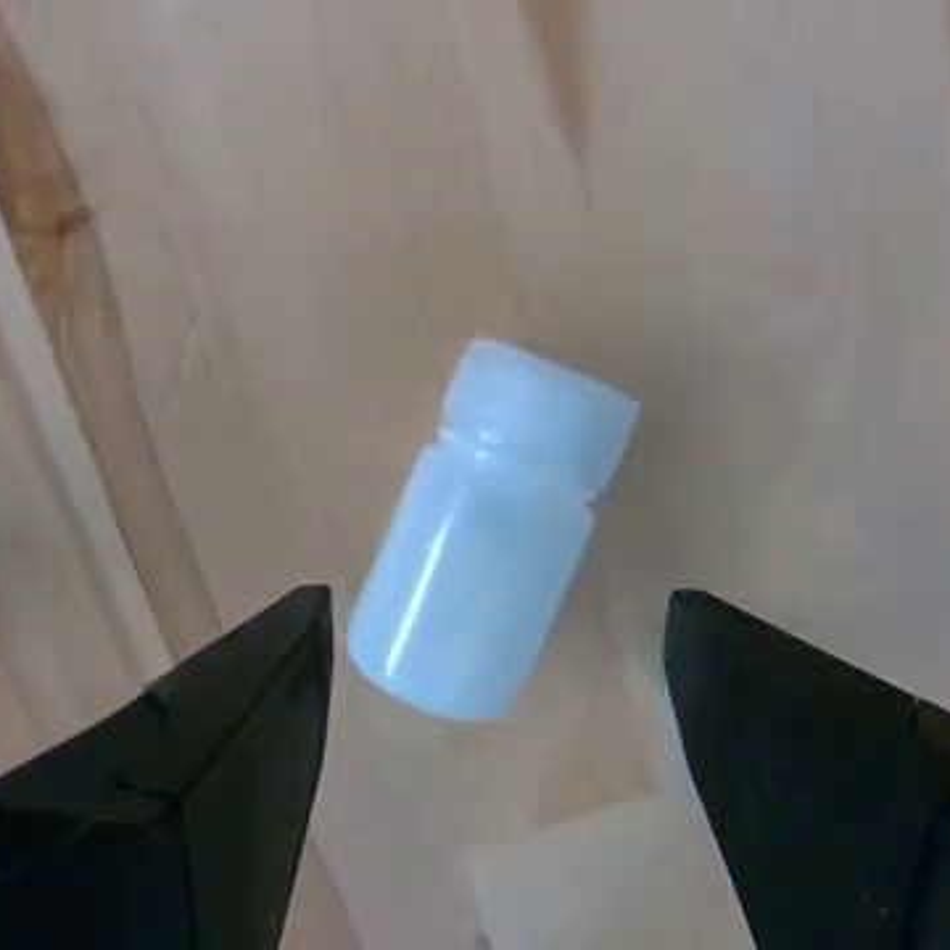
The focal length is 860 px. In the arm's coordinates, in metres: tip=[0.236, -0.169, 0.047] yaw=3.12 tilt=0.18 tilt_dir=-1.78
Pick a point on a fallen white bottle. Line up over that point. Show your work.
Fallen white bottle: pixel (481, 566)
Going straight down, the gripper lands at: (491, 558)
Offset right in the picture ≈ -0.001 m
Offset up in the picture ≈ -0.001 m
Picture right, in the arm's axes = (cos(yaw), sin(yaw)) = (cos(3.12), sin(3.12)) = (-1.000, 0.022)
Picture up, in the arm's axes = (-sin(yaw), cos(yaw)) = (-0.022, -1.000)
Move = offset right × picture right + offset up × picture up = -0.001 × (-1.000, 0.022) + (-0.001) × (-0.022, -1.000) = (0.001, 0.001) m
Target = tip + move = (0.236, -0.169) + (0.001, 0.001) = (0.237, -0.168) m
Distance to move = √(0.001² + 0.001²) = 0.001 m
Lined up to begin with (within 0.02 m)? 0.001 < 0.02, so yes
